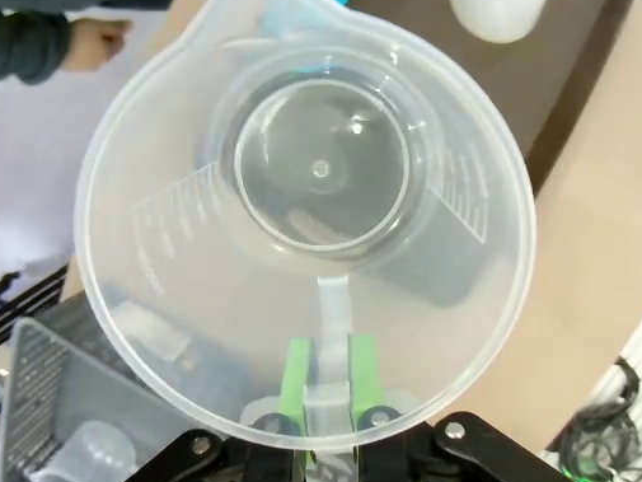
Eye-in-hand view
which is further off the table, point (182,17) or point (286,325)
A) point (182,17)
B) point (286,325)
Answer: B
